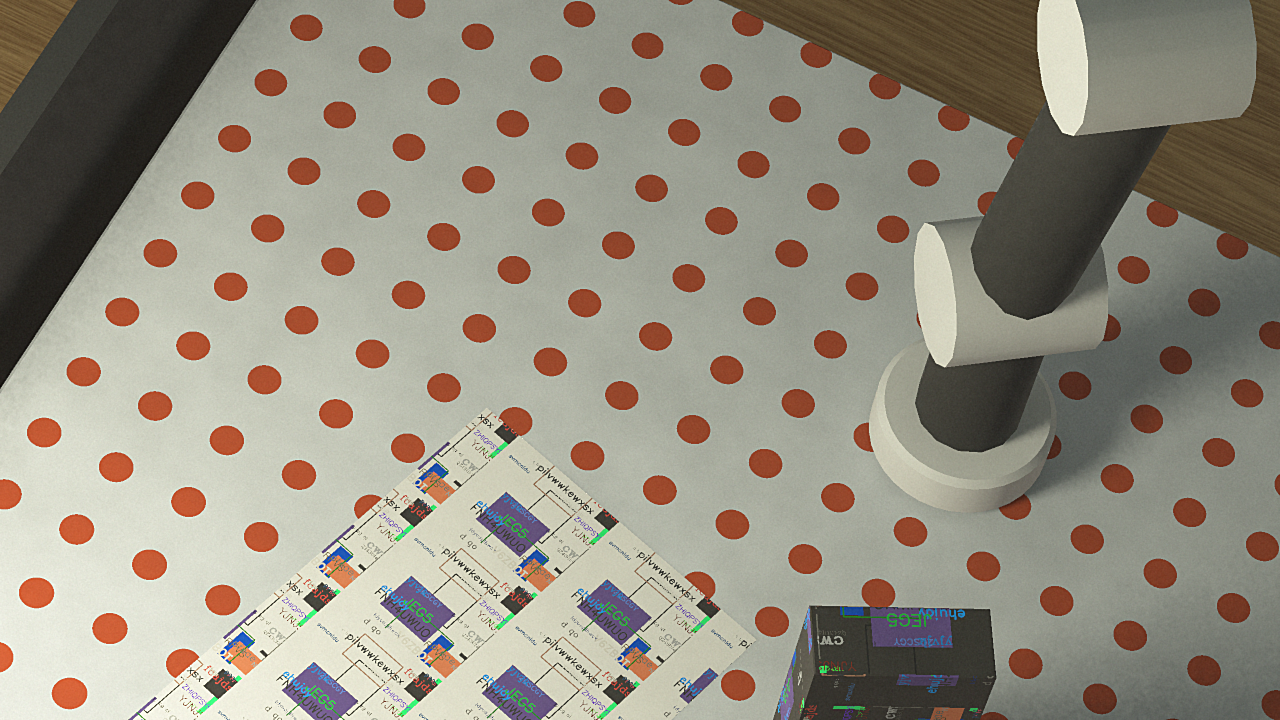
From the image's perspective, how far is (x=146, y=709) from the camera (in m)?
2.70

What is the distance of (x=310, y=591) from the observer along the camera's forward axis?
2.75 m

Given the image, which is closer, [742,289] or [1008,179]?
[1008,179]

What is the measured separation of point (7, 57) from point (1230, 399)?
1265 mm

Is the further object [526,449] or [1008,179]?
[526,449]

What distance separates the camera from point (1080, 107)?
2.41 metres

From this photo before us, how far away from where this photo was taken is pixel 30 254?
282.9 centimetres

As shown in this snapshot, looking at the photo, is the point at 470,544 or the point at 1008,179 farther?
the point at 470,544

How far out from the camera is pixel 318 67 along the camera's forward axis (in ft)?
9.63

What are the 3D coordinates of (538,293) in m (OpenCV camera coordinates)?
(-0.059, -0.039, 2.872)

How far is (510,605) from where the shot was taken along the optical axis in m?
2.76

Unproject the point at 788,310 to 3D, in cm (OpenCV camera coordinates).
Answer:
(8.7, -2.9, 288.7)

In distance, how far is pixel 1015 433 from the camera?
9.253 ft

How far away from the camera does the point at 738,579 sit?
278.8 cm

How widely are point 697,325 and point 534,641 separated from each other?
235 mm

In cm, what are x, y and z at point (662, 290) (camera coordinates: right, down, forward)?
(1.3, -4.1, 288.3)

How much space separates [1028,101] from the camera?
390.1 cm

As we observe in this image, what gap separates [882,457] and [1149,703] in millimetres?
209

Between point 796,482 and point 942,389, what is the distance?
0.11m

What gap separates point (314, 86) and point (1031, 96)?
1100mm

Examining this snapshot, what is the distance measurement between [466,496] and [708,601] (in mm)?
151
